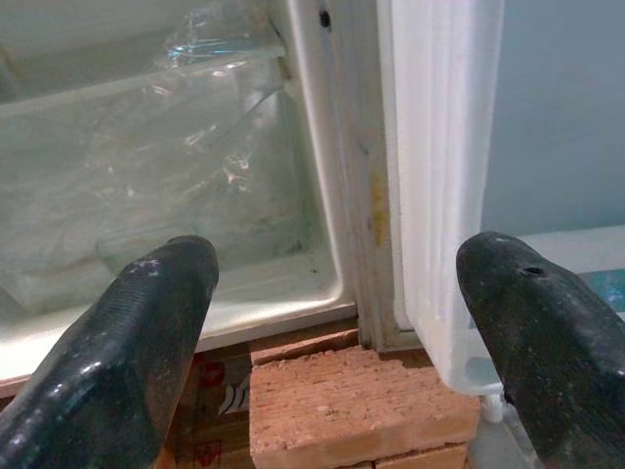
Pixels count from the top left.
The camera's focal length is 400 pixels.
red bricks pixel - (357, 405)
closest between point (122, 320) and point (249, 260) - Point (122, 320)
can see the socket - N
